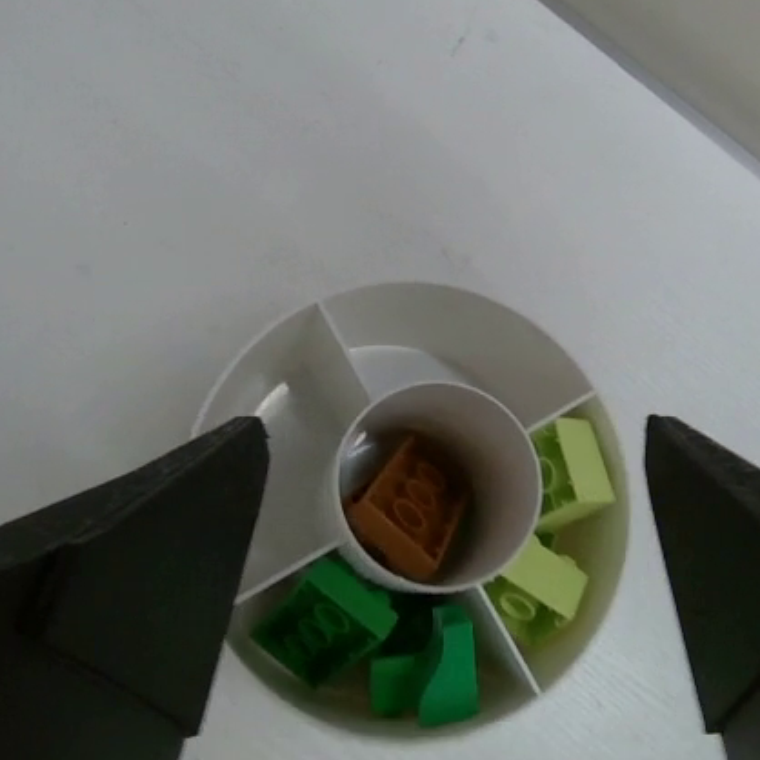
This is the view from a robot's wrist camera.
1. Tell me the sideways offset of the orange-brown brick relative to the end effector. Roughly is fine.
17 millimetres to the left
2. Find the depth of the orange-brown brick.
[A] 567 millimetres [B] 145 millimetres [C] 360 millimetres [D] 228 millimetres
D
